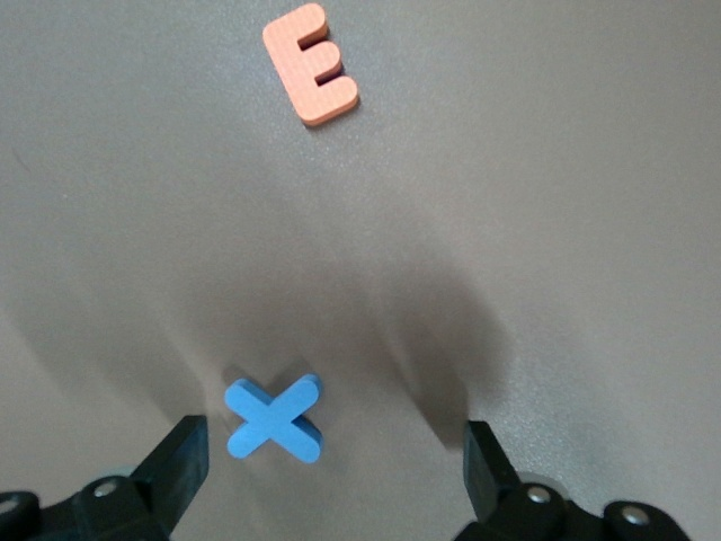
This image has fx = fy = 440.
What distance separates the orange letter near <319, 98> from the camera in millimeters? 134 millimeters
What is the lateral distance, with direction, from the gripper tips to the orange letter near <319, 98> in millimeters? 3 millimeters left
Figure out the distance from the fingertips to the blue X-shaped letter near <276, 419>. Give it in millimeters. 30 millimeters
